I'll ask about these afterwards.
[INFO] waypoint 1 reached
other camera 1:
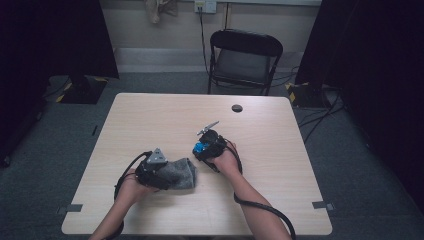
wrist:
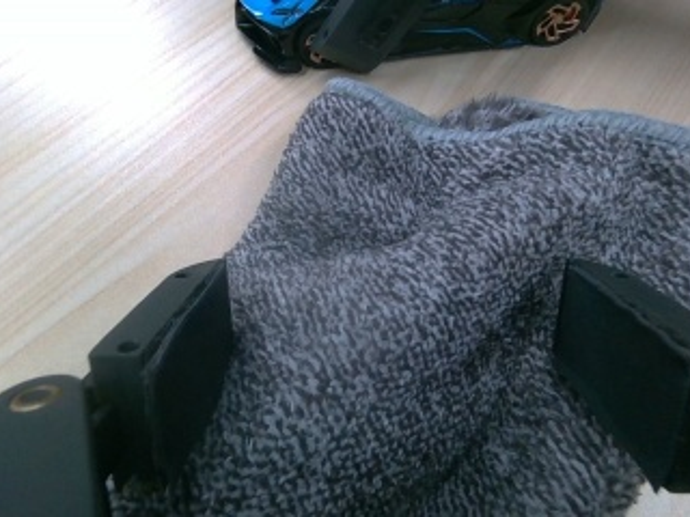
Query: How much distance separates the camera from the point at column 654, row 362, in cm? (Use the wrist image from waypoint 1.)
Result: 6.8 cm.
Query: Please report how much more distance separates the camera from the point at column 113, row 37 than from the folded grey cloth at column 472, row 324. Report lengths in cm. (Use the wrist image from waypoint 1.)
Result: 10.2 cm.
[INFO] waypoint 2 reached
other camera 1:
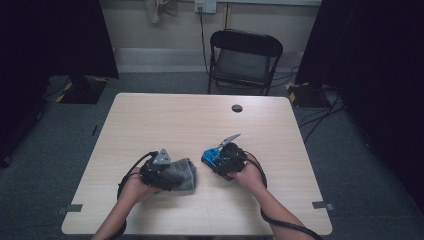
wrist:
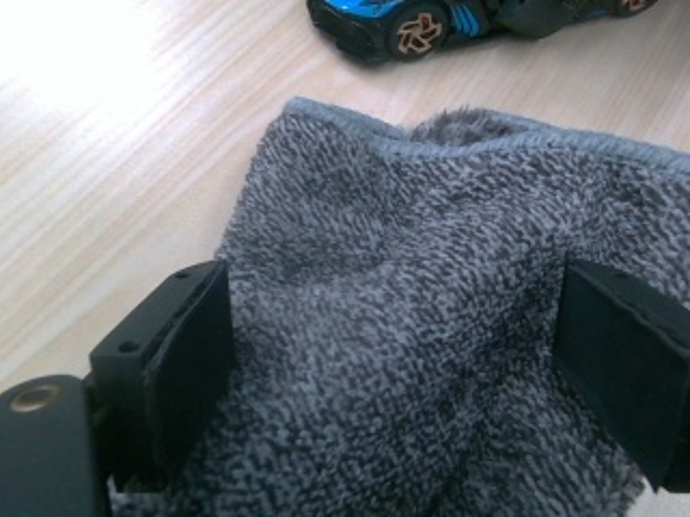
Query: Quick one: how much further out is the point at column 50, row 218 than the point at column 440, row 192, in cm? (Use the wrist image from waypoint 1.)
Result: 4.2 cm.
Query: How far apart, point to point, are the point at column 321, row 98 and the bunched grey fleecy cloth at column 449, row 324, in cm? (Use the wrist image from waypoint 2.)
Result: 11.4 cm.
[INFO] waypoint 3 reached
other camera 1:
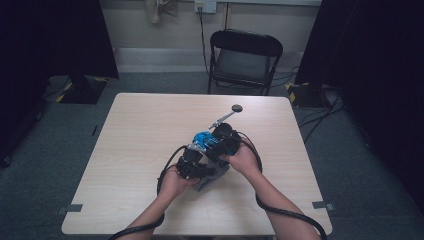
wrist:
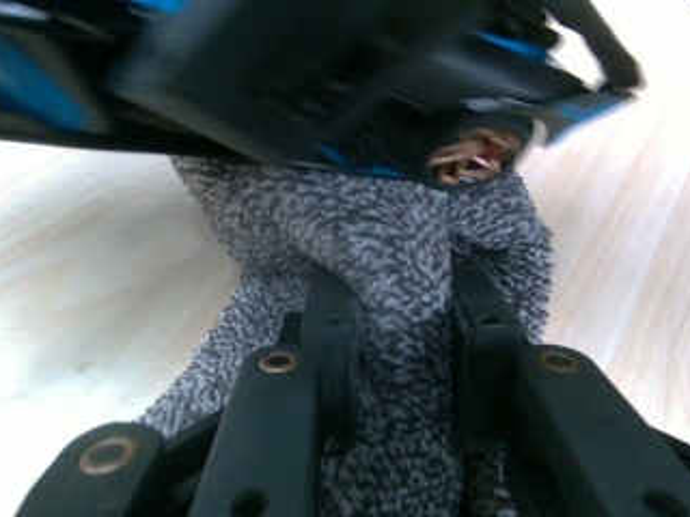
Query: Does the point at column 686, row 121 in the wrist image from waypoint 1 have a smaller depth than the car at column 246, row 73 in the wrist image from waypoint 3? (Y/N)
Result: N.
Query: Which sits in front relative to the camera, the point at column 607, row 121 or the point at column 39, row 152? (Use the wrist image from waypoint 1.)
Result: The point at column 607, row 121.
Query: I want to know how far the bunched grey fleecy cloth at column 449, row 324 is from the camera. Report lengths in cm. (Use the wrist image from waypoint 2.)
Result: 8.5 cm.
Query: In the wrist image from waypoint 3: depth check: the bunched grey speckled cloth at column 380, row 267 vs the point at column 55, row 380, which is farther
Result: The point at column 55, row 380.
